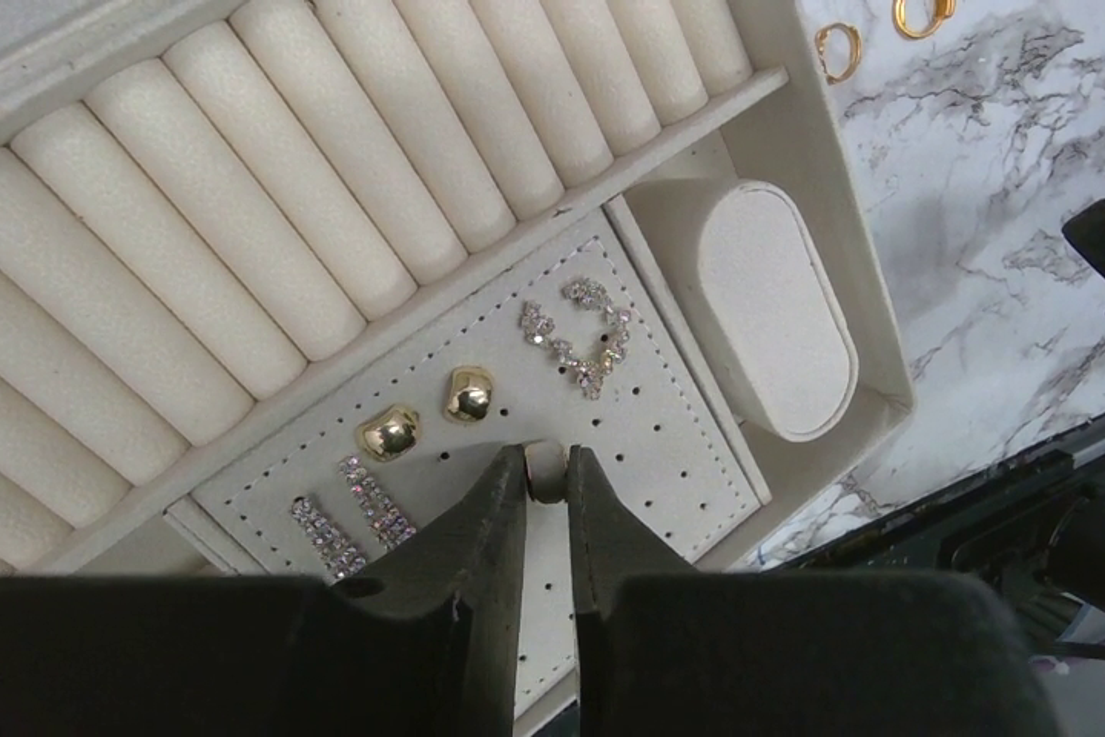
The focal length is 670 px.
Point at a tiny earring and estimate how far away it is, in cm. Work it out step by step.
Pixel: (471, 383)
Edges: (465, 422), (475, 368)
Apparent size = sqrt((475 - 465)^2 + (422 - 368)^2) = 55 px
Physical size ≈ 1.2 cm
Depth = focal length * physical size / apparent size = 670 * 1.2 / 55 = 14.6 cm
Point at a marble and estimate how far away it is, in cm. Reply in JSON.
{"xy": [1022, 115], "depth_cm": 29.0}
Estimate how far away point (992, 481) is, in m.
0.364
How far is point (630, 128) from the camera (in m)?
0.145
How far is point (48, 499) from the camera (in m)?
0.120
